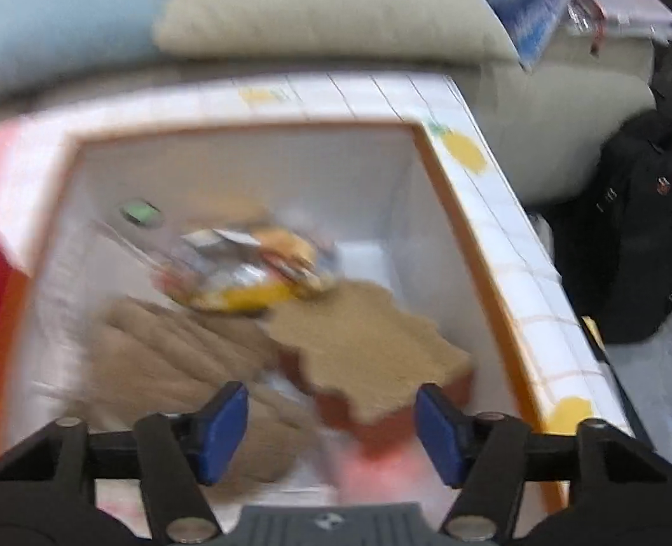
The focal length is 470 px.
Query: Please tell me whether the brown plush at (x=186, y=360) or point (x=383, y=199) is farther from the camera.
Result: Point (x=383, y=199)
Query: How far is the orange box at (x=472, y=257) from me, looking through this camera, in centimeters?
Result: 22.3 cm
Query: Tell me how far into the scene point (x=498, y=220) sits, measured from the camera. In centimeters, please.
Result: 41.1 cm
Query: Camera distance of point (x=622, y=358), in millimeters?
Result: 791 mm
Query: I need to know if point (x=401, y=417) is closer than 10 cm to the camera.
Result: Nope
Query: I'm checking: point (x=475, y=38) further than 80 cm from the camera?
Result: Nope
